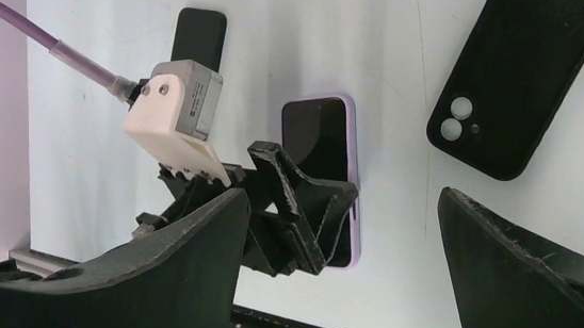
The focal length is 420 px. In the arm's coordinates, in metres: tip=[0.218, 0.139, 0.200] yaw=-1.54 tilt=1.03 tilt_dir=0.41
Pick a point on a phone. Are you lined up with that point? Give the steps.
Phone: at (552, 0)
Where the gripper would land if lowered vertically: (474, 171)
Error right in the picture ≈ 0.055 m
Error up in the picture ≈ 0.114 m
Picture right, in the arm's axes = (cos(yaw), sin(yaw)) = (cos(-1.54), sin(-1.54)) = (0.031, -1.000)
Picture up, in the arm's axes = (-sin(yaw), cos(yaw)) = (1.000, 0.031)
Move = error right * picture right + error up * picture up = 0.055 * (0.031, -1.000) + 0.114 * (1.000, 0.031) = (0.116, -0.051) m
Target = tip + move = (0.218, 0.139) + (0.116, -0.051) = (0.334, 0.088) m
Length of the move = sqrt(0.116^2 + (-0.051)^2) = 0.127 m
Lined up (within 0.02 m)? 0.127 >= 0.02, so no
